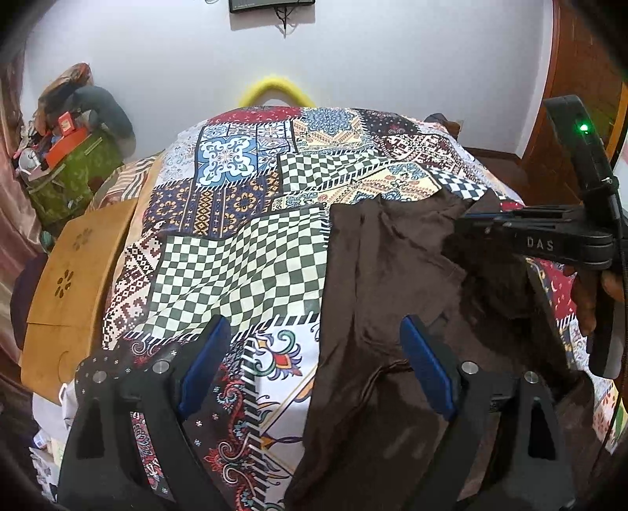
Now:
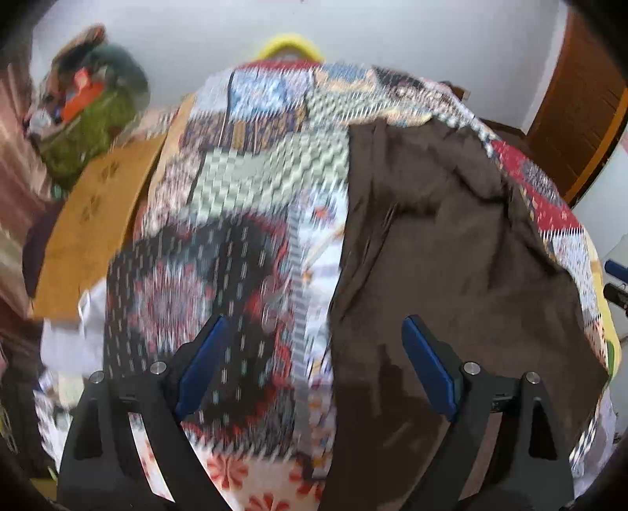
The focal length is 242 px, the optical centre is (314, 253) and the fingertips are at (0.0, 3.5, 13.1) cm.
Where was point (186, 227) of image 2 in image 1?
[141, 345]
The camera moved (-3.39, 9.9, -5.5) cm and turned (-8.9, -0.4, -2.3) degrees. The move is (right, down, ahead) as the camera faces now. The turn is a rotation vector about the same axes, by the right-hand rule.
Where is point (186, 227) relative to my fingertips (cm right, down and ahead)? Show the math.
In image 1: (141, 345)
Lens distortion: too large to triangulate
Estimated depth ≈ 27.0 cm
Right of the camera ≈ -16.0 cm
Down from the camera ≈ -3.2 cm
From the fingertips = (right, down, depth) - fingertips = (-16.0, -3.2, 27.0) - (0.0, 3.5, 13.1) = (-16.0, -6.7, 13.9) cm
Would the fingertips close on that exact spot? no
